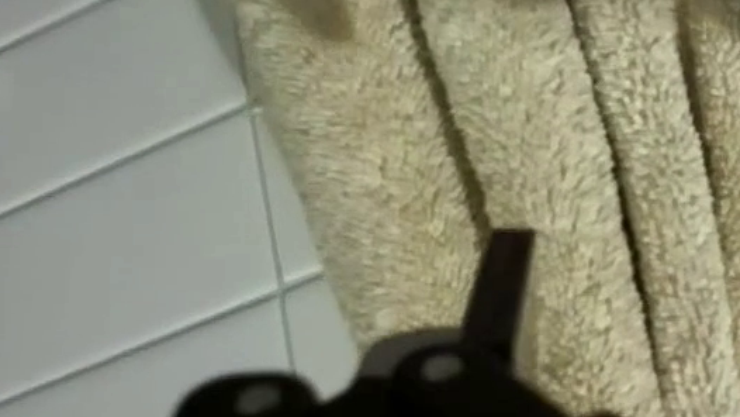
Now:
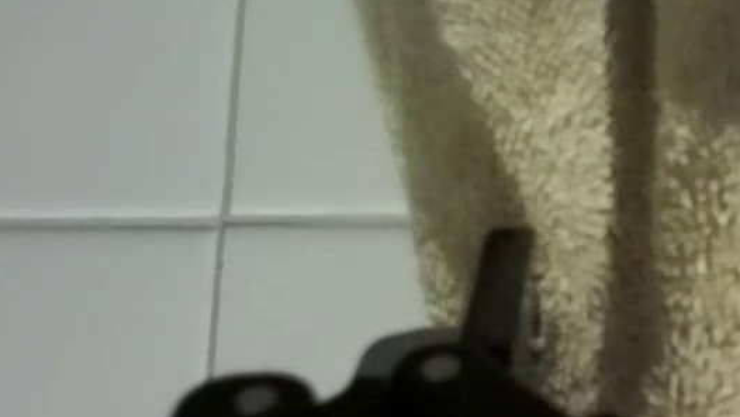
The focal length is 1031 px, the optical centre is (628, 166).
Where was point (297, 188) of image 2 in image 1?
out of view
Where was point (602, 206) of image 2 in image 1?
hidden
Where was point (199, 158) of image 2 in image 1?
out of view
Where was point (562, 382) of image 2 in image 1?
out of view
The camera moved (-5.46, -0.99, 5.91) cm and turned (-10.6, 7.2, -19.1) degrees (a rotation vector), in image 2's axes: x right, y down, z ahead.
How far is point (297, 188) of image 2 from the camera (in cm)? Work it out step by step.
Match in image 1: out of view, so can't triangulate
Depth by eye ≈ 26.1 cm
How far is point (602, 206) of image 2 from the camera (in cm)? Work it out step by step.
Match in image 1: hidden, so can't triangulate
Depth by eye ≈ 15.0 cm
